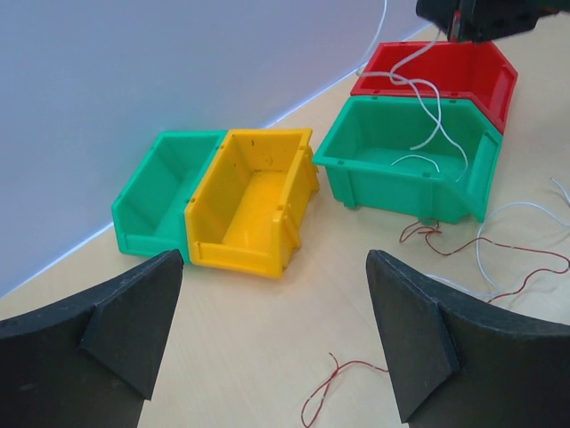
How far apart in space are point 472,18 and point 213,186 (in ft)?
1.024

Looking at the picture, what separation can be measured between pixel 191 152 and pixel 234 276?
206 mm

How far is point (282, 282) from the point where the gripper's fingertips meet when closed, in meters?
0.258

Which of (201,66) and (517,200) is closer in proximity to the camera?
(517,200)

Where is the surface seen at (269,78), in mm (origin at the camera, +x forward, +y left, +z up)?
(547, 29, 220)

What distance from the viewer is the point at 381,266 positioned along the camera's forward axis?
13.1 cm

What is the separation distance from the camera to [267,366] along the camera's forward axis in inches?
13.72

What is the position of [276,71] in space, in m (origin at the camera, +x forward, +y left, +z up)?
(0.545, 0.017, 0.231)

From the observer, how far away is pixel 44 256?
0.541 m

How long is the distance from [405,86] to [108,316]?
1.670 ft

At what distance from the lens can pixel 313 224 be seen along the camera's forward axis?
1.432 ft

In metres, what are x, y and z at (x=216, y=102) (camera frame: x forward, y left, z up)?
(0.529, 0.108, 0.178)

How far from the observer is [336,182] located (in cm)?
40.6

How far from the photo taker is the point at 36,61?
39.1 cm

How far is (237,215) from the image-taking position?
1.565ft

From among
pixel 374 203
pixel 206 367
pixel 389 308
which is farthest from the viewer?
pixel 374 203

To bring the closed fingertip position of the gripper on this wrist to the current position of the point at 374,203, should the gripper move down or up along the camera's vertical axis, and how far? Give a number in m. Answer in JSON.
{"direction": "up", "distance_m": 0.034}

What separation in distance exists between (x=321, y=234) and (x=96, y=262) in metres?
0.340

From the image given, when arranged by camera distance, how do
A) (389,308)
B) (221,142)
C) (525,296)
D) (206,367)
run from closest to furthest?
(389,308) < (525,296) < (206,367) < (221,142)

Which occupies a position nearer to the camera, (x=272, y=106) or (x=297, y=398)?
(x=297, y=398)

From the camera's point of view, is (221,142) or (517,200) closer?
(517,200)

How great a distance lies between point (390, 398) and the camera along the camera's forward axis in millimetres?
301

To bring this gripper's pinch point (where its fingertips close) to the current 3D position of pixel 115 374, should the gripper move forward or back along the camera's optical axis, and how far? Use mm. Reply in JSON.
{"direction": "back", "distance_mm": 56}

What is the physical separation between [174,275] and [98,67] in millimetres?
399

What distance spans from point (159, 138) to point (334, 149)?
0.263 meters

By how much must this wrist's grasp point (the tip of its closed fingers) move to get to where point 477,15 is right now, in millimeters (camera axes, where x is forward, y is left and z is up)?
(63, -123, 141)

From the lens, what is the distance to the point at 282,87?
1.864ft
